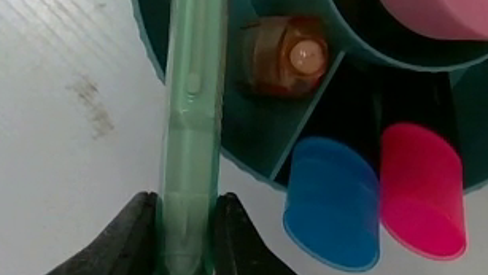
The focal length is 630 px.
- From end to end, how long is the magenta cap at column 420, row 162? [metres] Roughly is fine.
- about 0.04 metres
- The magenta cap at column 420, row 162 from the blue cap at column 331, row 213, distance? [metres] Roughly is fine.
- about 0.03 metres
